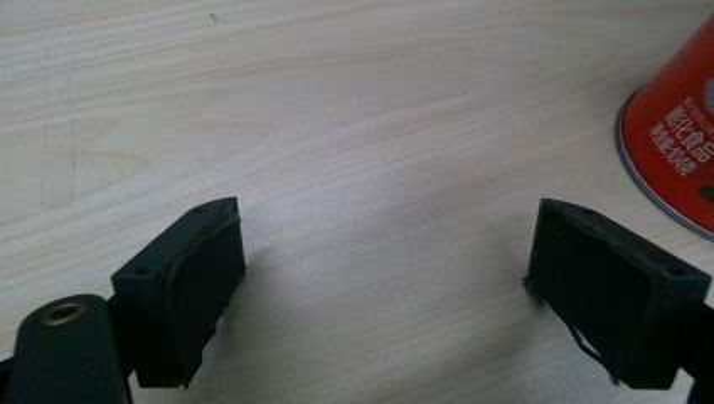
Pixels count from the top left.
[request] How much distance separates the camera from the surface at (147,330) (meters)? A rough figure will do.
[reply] 0.06 m.
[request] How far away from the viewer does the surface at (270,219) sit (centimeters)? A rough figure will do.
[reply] 11 cm.
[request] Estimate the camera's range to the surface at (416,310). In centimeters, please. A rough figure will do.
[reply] 10 cm.
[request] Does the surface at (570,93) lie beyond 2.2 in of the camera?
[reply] Yes.
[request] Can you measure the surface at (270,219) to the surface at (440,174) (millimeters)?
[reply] 56 mm.
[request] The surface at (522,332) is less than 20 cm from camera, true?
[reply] Yes.
